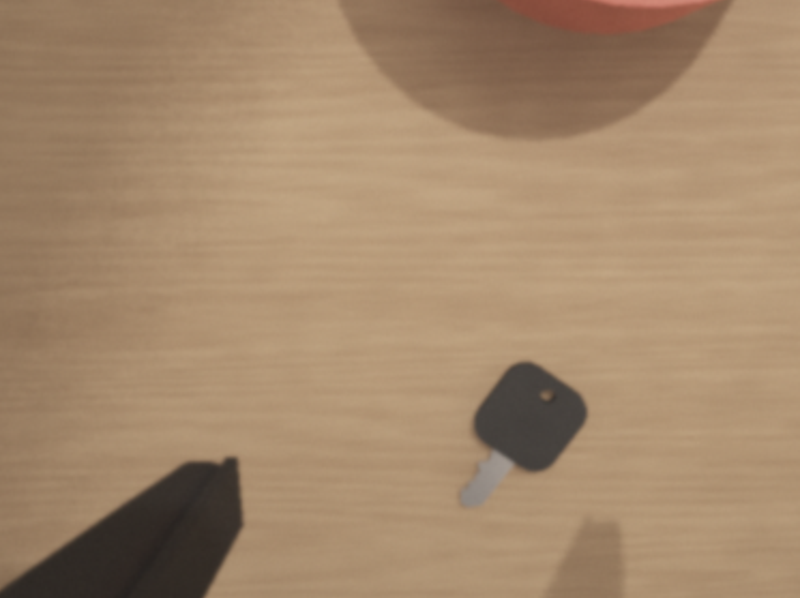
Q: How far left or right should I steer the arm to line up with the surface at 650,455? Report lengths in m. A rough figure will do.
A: Right: 0.04 m
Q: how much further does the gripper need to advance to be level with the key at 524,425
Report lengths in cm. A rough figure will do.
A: 8 cm
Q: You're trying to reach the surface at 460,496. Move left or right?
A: Left
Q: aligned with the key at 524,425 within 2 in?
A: Yes
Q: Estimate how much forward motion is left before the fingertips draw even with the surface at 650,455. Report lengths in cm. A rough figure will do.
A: 8 cm
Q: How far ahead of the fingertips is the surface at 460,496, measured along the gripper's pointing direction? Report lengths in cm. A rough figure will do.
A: 8 cm
